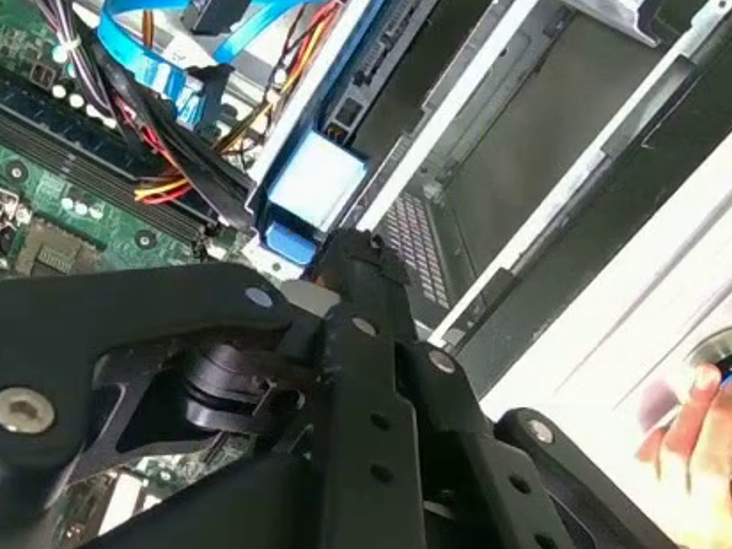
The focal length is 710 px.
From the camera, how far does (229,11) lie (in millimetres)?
181

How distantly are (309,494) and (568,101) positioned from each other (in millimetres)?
248

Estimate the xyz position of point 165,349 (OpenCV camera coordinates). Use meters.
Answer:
(-0.027, 0.010, 0.094)

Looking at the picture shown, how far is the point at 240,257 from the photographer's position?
0.388 metres

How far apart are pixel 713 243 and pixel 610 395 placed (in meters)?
0.114

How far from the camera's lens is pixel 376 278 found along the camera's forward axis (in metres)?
0.149

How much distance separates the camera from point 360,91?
214mm

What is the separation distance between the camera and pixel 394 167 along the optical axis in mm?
224

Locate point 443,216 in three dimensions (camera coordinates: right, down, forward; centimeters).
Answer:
(3.8, -2.8, 35.8)

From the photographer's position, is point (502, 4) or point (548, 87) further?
point (548, 87)

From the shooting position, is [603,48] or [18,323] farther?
[603,48]

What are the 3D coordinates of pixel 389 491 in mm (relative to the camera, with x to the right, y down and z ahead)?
(3, 25, 79)

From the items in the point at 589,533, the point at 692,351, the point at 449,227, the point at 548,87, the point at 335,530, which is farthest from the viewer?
the point at 692,351

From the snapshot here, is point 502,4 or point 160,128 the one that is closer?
point 502,4

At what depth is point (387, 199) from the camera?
22.7cm

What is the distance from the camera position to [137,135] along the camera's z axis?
30.7cm

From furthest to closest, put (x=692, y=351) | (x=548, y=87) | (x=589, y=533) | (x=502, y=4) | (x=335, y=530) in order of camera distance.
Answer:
(x=692, y=351) → (x=548, y=87) → (x=502, y=4) → (x=589, y=533) → (x=335, y=530)

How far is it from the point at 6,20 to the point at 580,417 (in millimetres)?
404

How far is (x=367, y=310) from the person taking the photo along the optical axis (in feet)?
0.442

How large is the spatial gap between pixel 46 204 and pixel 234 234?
0.338ft

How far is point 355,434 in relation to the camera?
0.085 metres

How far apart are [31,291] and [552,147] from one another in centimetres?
23.7

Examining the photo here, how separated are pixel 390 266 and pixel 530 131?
0.588 ft
